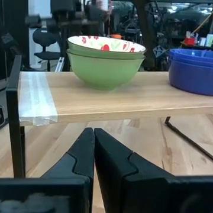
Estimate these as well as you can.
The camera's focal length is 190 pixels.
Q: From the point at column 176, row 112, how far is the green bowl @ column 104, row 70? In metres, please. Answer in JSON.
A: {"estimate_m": 0.111}
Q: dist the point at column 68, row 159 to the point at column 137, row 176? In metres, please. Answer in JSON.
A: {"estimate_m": 0.024}
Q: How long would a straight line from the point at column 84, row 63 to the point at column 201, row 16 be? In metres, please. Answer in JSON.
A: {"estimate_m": 3.801}
